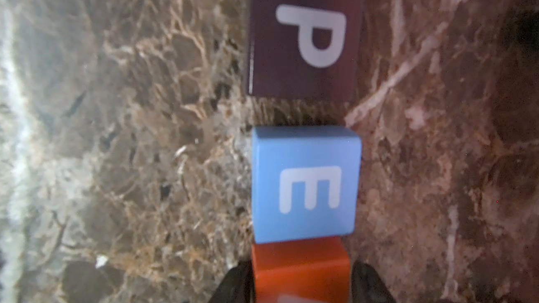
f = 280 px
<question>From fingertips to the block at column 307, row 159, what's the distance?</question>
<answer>4.5 centimeters</answer>
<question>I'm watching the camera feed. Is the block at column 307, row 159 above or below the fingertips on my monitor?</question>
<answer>above</answer>
